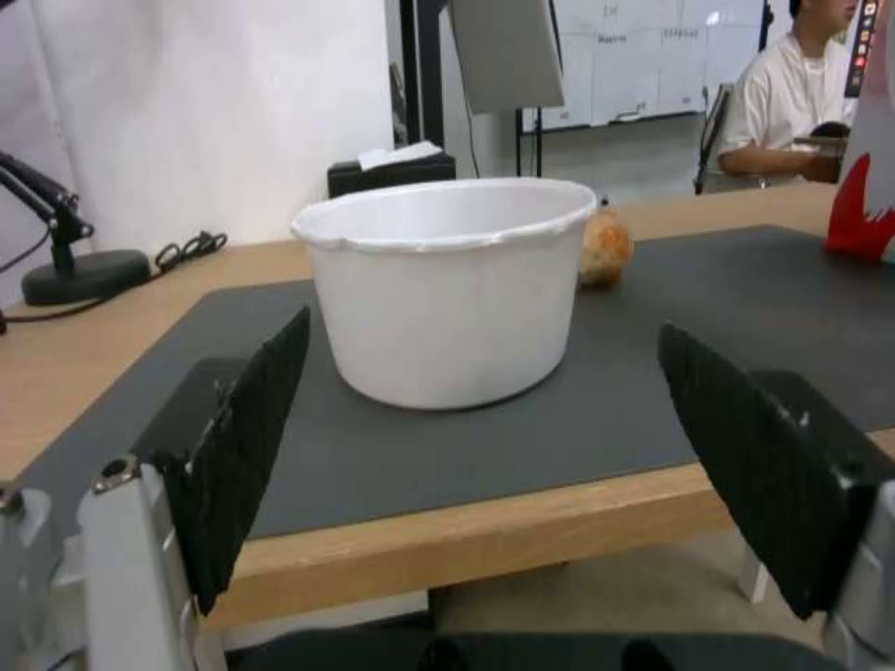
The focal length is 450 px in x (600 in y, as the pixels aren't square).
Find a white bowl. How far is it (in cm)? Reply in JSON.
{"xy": [446, 280], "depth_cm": 26.2}
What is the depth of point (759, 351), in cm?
35.3
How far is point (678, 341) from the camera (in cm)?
11.8
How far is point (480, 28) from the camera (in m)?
1.80
